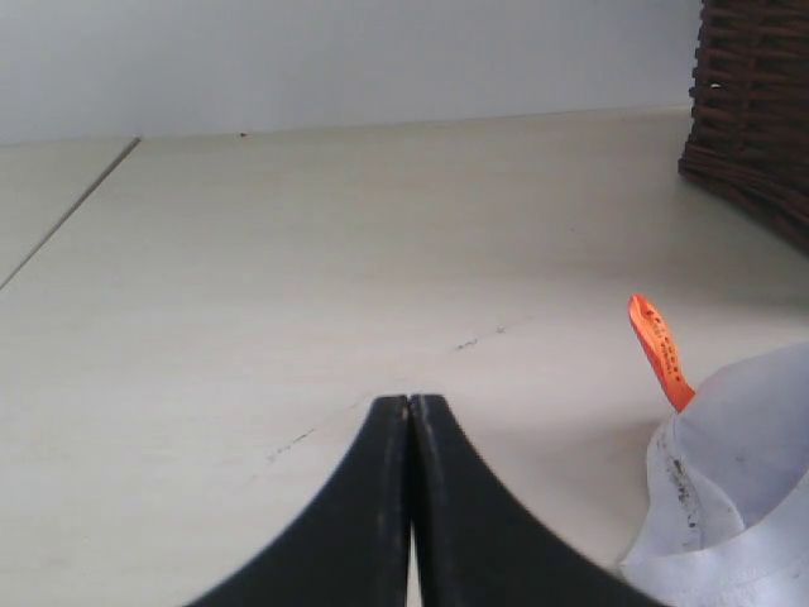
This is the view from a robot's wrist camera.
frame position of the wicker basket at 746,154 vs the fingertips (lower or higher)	higher
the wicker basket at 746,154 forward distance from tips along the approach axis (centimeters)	34.4
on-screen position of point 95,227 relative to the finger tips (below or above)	above
